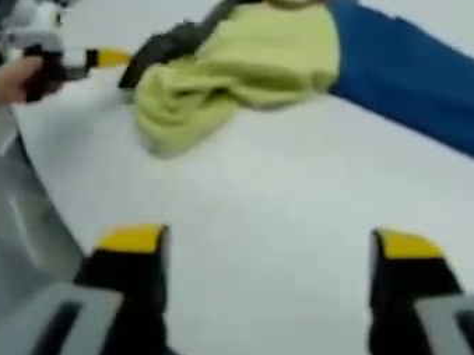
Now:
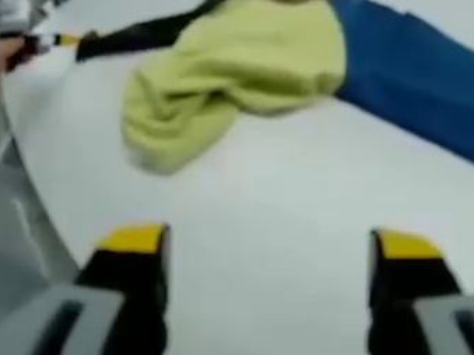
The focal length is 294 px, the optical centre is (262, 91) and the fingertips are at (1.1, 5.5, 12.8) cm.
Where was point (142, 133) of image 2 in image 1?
[149, 123]
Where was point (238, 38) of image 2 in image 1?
[242, 41]
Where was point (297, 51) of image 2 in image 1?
[295, 52]
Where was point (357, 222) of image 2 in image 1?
[352, 216]
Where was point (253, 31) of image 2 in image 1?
[256, 35]
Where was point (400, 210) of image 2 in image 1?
[393, 203]
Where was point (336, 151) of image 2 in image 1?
[329, 141]
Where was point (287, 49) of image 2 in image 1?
[286, 51]
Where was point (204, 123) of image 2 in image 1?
[206, 116]
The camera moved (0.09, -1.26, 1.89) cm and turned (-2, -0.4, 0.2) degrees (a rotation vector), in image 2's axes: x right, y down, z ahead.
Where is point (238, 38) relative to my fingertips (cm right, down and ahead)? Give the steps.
Same point in image 1: (242, 41)
Lens distortion: small
With the camera's turn undone = (242, 41) rotated by (2, 0.4, -0.2) degrees = (244, 30)
Shift in y = 30 - 38 = -8 px, too small to triangulate
Depth by eye ≈ 34.8 cm
Right of the camera = (x - centre x) · depth / focal length = (238 - 262) · 34.8 / 294 = -2.8 cm
Down from the camera = (y - centre y) · depth / focal length = (38 - 91) · 34.8 / 294 = -6.3 cm
Offset = (right, down, depth) - fingertips = (-2.8, -6.3, 34.8) - (1.1, 5.5, 12.8) = (-3.9, -11.8, 22.0) cm
Is that point where the fingertips would close? no
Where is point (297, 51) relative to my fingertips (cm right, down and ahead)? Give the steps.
Same point in image 1: (295, 52)
Lens distortion: too large to triangulate
Depth by eye ≈ 31.0 cm
Right of the camera = (x - centre x) · depth / focal length = (297 - 262) · 31.0 / 294 = 3.7 cm
Down from the camera = (y - centre y) · depth / focal length = (51 - 91) · 31.0 / 294 = -4.2 cm
Offset = (right, down, depth) - fingertips = (3.7, -4.2, 31.0) - (1.1, 5.5, 12.8) = (2.6, -9.7, 18.2) cm
Is that point where the fingertips would close? no
